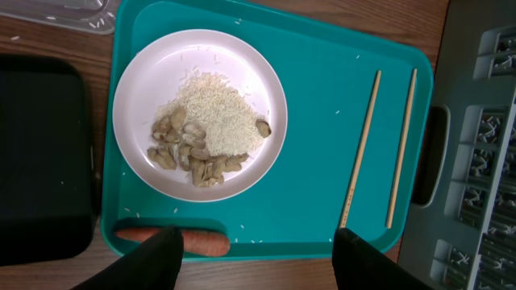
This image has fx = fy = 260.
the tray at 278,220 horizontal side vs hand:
right
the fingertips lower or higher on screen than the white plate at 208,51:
lower
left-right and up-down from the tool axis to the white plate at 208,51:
5.5cm to the left / 3.9cm up
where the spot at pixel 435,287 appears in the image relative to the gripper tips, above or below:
below
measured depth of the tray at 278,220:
34.8cm
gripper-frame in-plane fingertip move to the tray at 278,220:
2.7cm to the right / 17.0cm down
